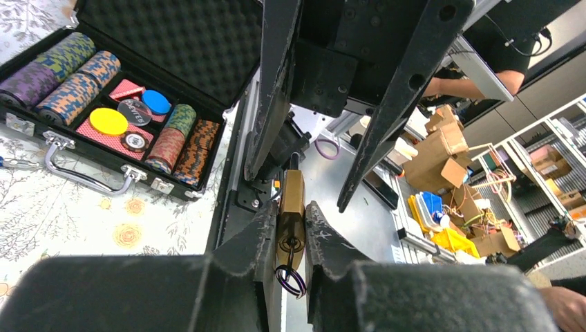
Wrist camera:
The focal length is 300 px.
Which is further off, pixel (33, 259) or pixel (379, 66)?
Pixel (33, 259).
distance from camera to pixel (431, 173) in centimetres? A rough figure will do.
Roughly 308 cm.
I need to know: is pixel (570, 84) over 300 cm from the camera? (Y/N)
Y.
